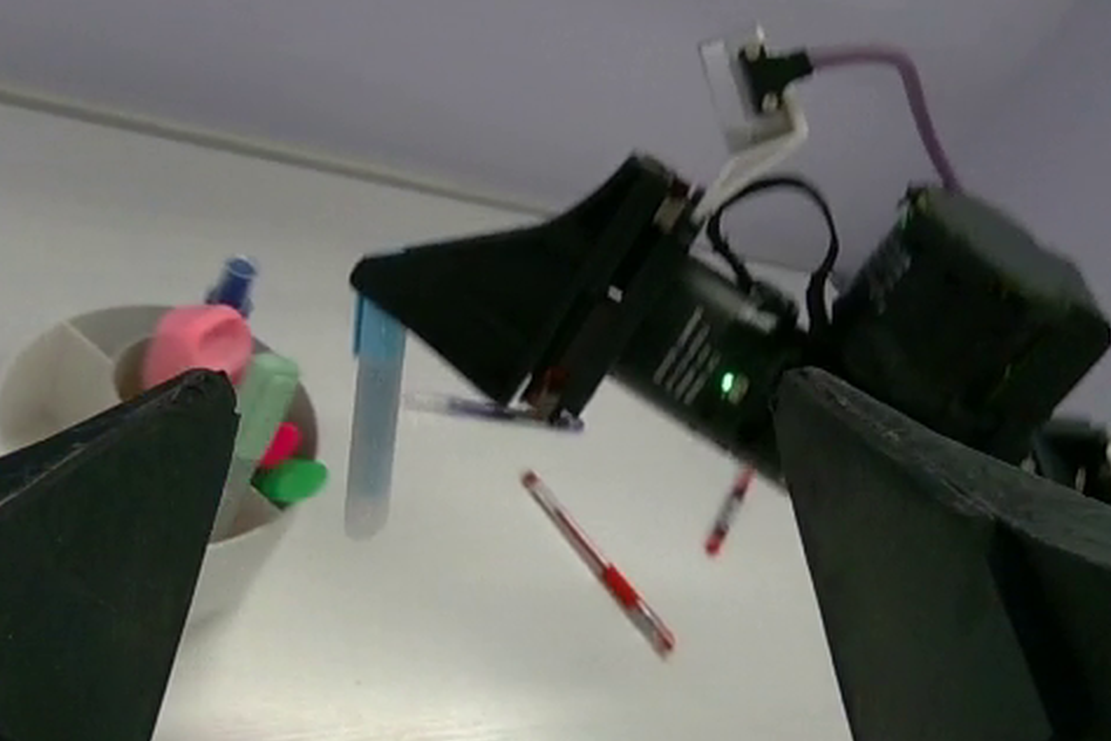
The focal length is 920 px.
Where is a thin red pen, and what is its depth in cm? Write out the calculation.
Position in the image: (608, 575)
Endpoints: (524, 474), (671, 650)
Span in the image = √((671 - 524)² + (650 - 474)²) = 229 px
Actual span ≈ 14.8 cm
Depth = focal length · actual span / span in the image = 920 · 14.8 / 229 = 59.5 cm
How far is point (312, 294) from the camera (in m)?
0.674
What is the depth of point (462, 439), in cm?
63.5
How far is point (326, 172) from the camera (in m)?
0.833
